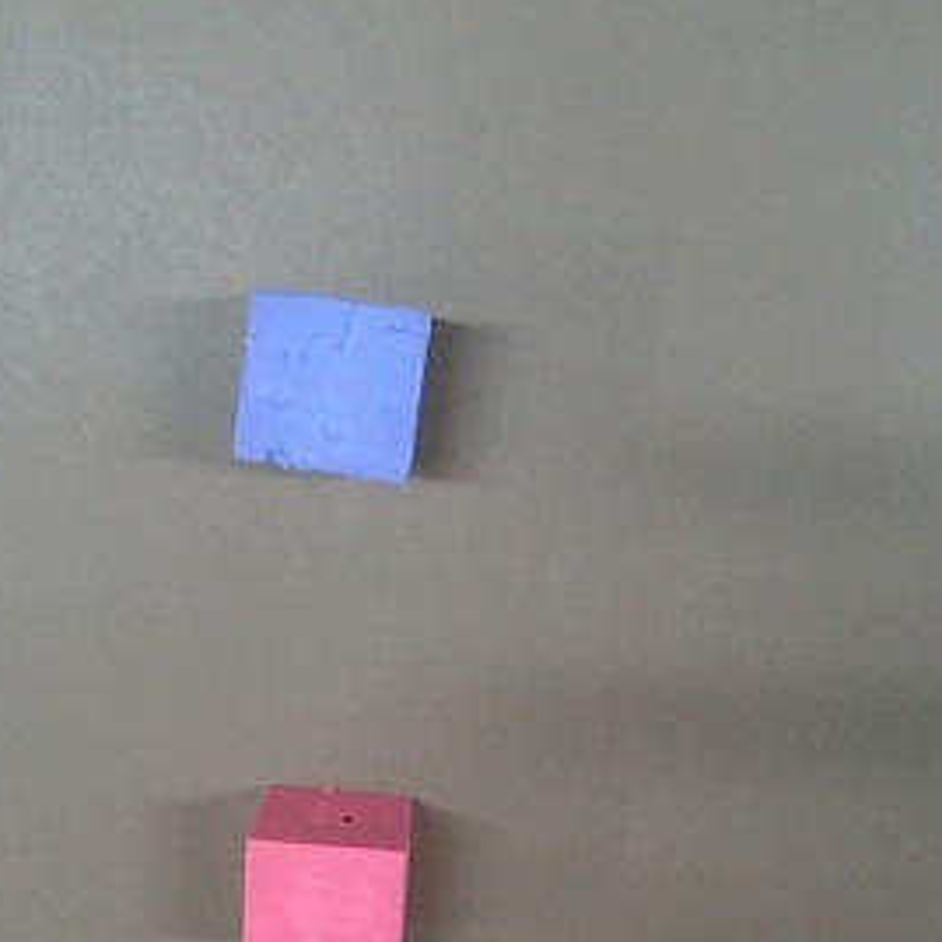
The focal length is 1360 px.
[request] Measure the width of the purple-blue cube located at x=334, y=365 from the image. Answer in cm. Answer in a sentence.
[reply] The purple-blue cube located at x=334, y=365 is approximately 6.1 cm in width.
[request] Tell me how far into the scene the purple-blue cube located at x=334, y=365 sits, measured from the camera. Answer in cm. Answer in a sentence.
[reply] Looking through the camera, the purple-blue cube located at x=334, y=365 is about 46.3 cm away.
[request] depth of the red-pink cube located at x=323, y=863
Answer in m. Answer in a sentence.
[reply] The red-pink cube located at x=323, y=863 appears at a camera distance of 0.507 m.
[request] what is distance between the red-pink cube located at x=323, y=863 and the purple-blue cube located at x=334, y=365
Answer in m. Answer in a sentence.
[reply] The Euclidean distance from the red-pink cube located at x=323, y=863 to the purple-blue cube located at x=334, y=365 measures 0.182 m.
